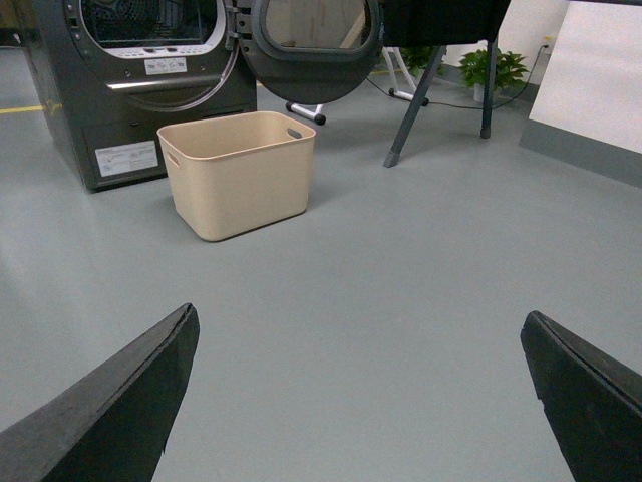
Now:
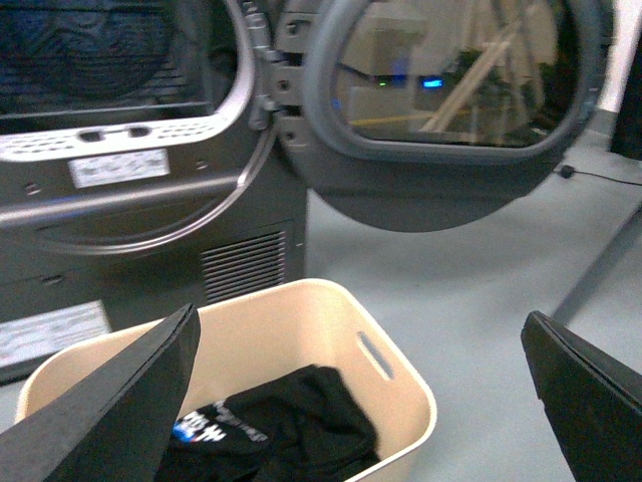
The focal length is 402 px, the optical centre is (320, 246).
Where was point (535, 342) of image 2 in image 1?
on the gripper
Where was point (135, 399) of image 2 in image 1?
on the gripper
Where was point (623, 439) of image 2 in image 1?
on the gripper
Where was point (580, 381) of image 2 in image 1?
on the gripper
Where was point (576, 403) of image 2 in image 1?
on the gripper
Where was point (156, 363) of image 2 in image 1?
on the gripper
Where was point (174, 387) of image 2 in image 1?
on the gripper
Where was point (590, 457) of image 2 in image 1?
on the gripper
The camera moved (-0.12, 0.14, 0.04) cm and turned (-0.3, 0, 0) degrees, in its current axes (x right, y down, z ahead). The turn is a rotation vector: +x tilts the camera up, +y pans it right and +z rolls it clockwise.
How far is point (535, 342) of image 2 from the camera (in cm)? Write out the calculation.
Same point in image 1: it moves with the camera, so can't triangulate
Estimated depth ≈ 9.6 cm
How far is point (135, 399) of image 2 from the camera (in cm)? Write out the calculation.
Same point in image 1: it moves with the camera, so can't triangulate
Estimated depth ≈ 7.2 cm
